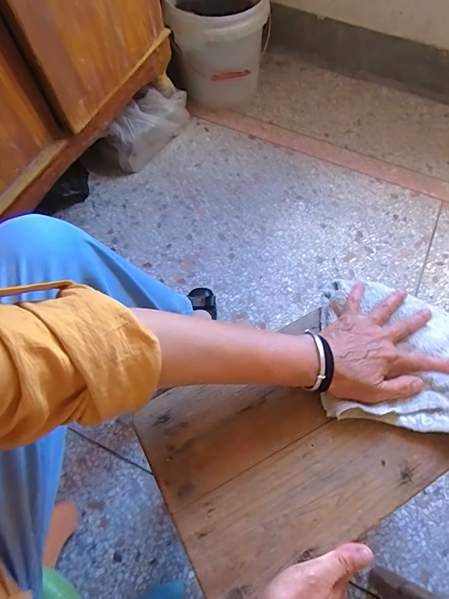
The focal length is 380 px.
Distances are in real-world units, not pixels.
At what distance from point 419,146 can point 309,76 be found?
438 millimetres

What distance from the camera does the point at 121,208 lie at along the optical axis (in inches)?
38.19

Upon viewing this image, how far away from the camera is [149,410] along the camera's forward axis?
39.8cm

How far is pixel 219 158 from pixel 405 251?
1.806ft

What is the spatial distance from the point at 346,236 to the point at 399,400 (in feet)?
1.98

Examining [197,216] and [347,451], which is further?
[197,216]

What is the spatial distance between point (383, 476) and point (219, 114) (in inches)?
42.50

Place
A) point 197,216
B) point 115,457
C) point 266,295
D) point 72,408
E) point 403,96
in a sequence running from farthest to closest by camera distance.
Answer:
point 403,96 > point 197,216 > point 266,295 > point 115,457 > point 72,408

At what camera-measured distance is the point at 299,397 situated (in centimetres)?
39.5

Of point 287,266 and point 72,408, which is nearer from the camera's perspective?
point 72,408

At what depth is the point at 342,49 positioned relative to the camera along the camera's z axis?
1.14m

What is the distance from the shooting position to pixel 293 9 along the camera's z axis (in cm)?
113.2

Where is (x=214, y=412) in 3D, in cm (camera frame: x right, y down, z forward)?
(-0.9, 11.8, 39.5)

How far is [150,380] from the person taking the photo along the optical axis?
28.9cm

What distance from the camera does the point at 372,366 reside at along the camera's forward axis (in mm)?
362

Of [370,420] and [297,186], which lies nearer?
[370,420]

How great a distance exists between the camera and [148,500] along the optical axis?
668mm

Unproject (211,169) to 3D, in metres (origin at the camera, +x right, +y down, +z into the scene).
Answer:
(-0.032, -0.353, 1.024)

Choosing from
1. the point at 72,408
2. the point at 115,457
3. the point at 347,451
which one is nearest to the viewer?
the point at 72,408

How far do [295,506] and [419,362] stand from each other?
0.19 m

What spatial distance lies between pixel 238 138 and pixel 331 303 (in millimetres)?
801

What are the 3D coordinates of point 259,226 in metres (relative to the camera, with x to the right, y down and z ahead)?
(0.090, -0.181, 0.927)

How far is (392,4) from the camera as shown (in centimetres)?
99.3
